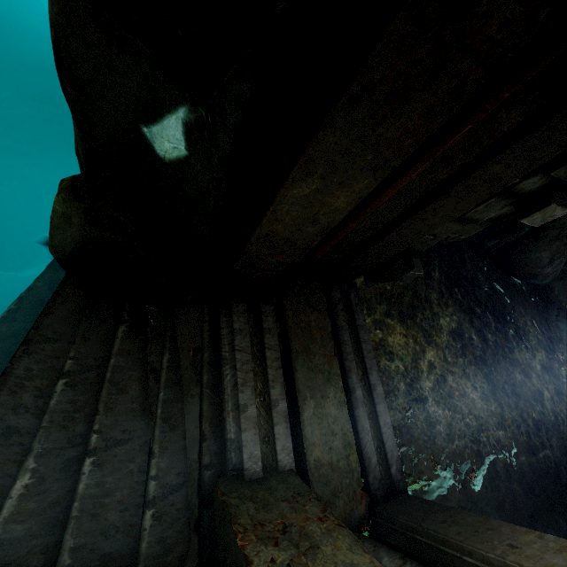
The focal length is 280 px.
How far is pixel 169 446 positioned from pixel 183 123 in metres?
2.95

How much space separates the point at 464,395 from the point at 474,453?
712 mm

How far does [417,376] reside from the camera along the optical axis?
12.5ft

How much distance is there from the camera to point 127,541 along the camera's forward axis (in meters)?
2.66

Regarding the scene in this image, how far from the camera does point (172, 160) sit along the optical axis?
7.84ft

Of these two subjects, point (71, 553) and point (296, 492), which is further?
point (71, 553)

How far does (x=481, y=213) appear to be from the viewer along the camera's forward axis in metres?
3.10

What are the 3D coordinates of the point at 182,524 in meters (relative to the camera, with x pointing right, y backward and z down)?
(-0.94, -2.63, 2.23)

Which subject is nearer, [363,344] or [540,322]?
[363,344]

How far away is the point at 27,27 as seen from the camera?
5.99 m

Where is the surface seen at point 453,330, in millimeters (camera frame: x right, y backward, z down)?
(2721, -4547, 760)

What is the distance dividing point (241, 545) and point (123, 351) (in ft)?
7.58

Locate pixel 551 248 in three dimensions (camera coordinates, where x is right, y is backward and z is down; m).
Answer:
(5.51, -5.83, -0.72)

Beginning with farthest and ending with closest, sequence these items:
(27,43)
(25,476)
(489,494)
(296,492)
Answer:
(27,43) > (489,494) > (25,476) > (296,492)

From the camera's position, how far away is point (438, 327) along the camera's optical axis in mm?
4406

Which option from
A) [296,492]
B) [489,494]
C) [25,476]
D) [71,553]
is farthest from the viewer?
[489,494]

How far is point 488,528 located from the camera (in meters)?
2.13

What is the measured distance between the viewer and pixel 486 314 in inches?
207

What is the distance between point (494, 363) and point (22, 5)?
1166 cm

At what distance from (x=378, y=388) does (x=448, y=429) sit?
1.22 metres

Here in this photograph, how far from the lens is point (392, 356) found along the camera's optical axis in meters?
3.80

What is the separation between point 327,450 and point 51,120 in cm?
737

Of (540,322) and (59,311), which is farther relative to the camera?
(540,322)
